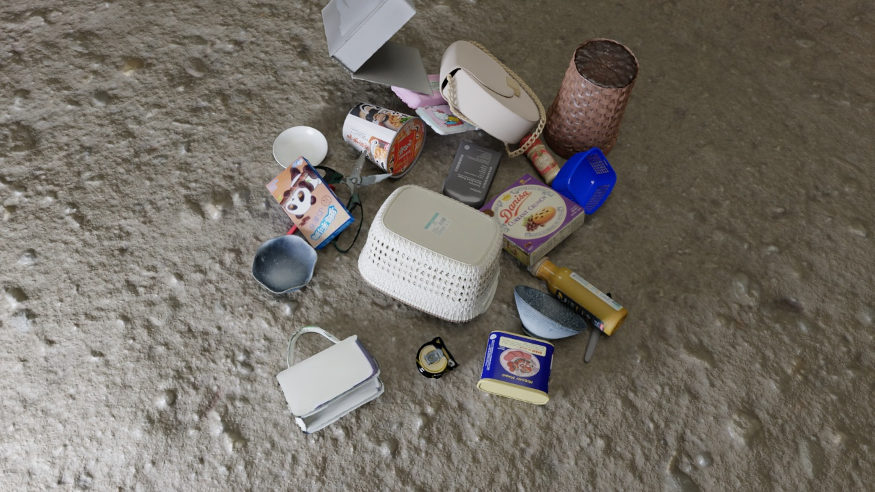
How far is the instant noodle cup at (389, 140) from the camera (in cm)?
119.8
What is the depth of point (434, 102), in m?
1.208
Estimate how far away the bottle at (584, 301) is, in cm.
109.3
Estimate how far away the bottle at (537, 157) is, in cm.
123.1
